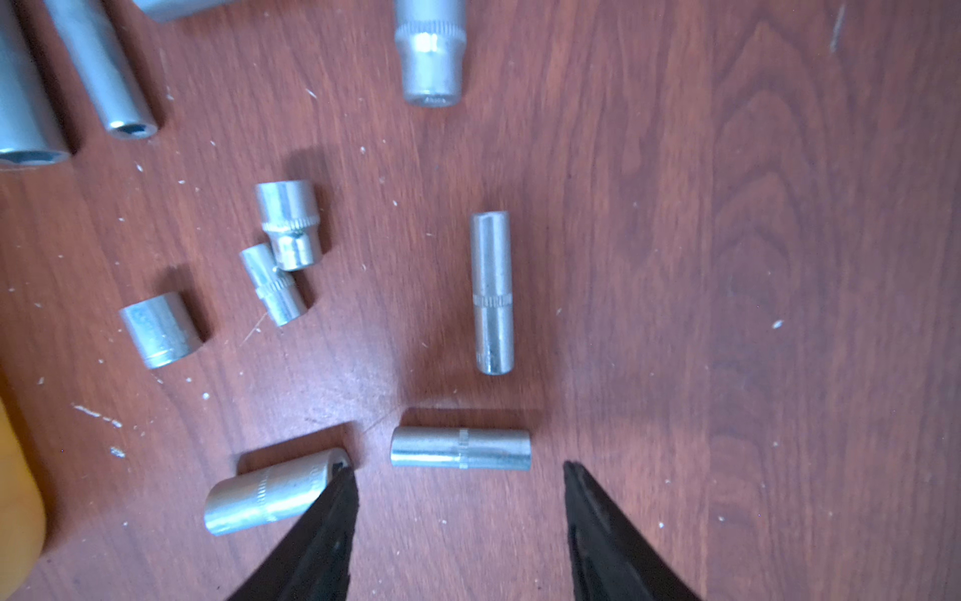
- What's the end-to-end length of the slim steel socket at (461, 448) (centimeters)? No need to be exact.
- 5 centimeters
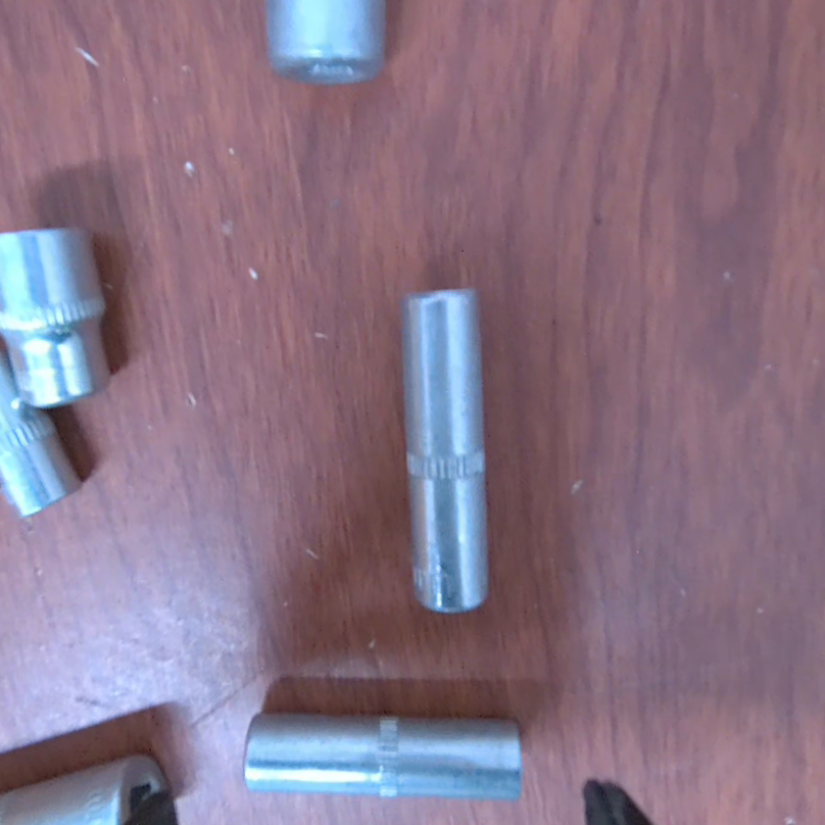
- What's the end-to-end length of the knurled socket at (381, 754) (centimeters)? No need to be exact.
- 5 centimeters
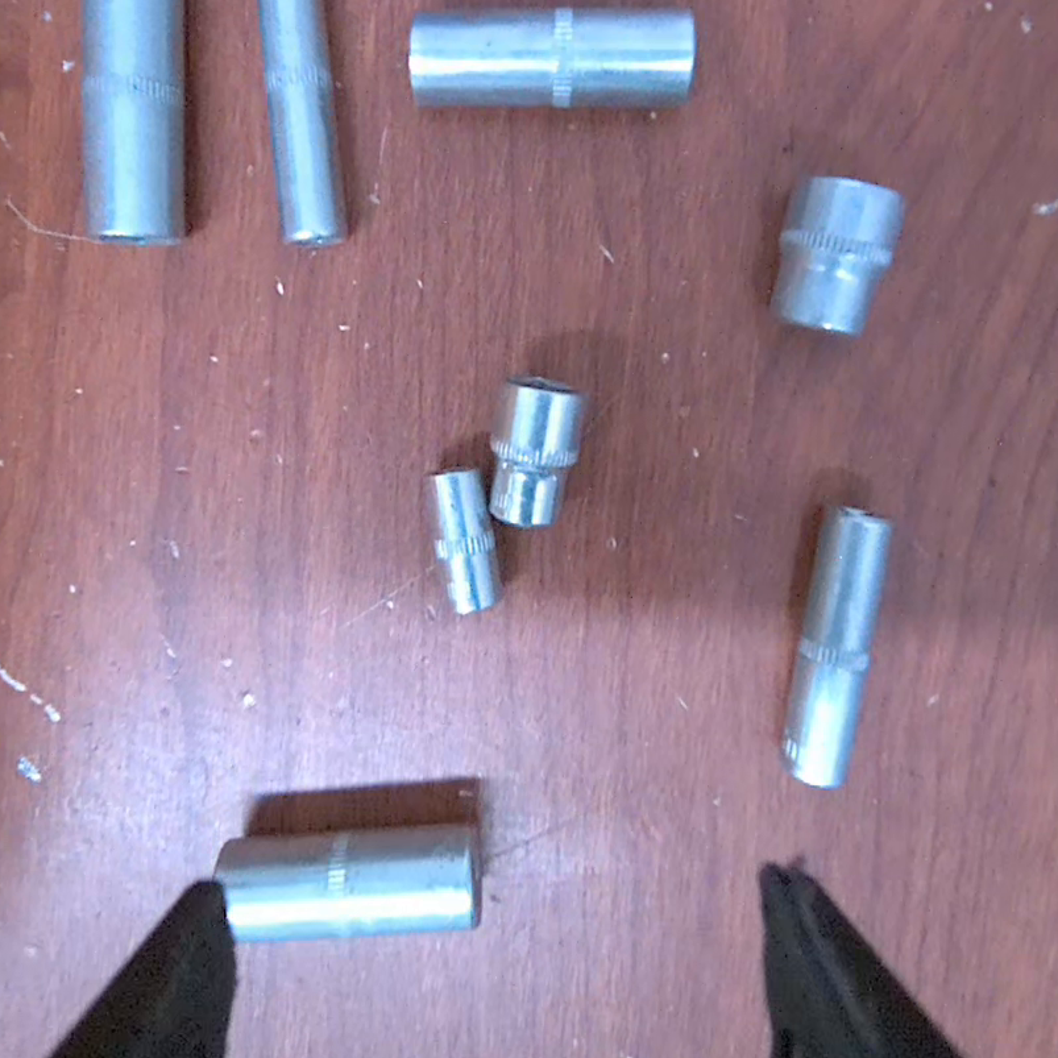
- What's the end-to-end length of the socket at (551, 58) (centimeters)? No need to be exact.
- 5 centimeters
